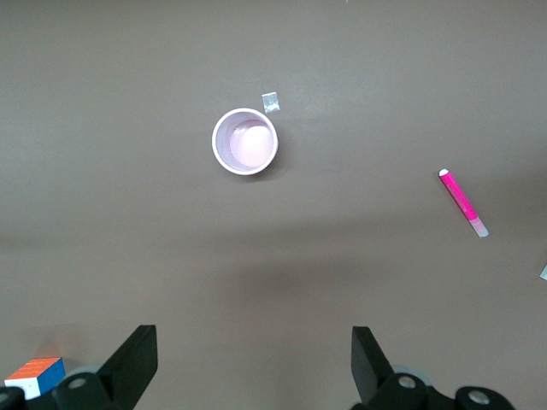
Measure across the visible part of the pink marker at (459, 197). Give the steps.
Actual size ~ 13.4 cm
Opposite edges: (442, 170), (484, 236)
Size in pixels = sqrt((484 - 442)**2 + (236 - 170)**2) = 78 px
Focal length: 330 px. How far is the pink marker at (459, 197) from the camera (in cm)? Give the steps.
Distance = focal length * actual size / size in pixels = 330 * 13.4 / 78 = 56.7 cm
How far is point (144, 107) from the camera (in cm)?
54.8
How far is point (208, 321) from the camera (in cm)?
60.4
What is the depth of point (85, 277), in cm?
60.4
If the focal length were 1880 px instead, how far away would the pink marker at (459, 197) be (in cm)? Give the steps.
Distance = focal length * actual size / size in pixels = 1880 * 13.4 / 78 = 323.0 cm
